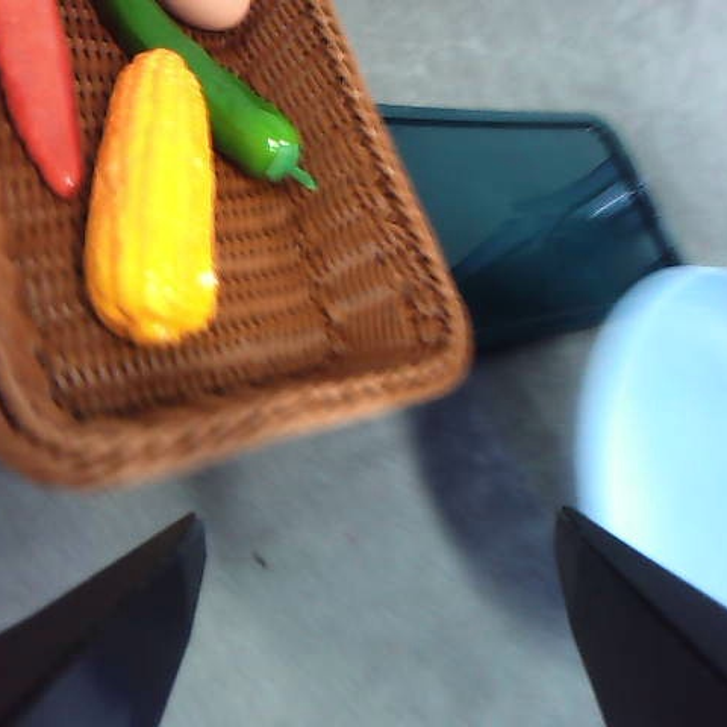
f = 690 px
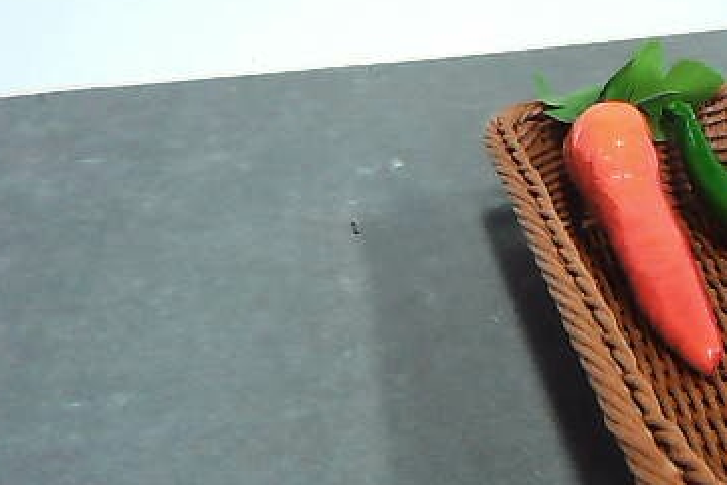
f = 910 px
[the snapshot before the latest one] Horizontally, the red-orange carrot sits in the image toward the left.
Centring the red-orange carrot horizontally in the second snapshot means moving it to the left.
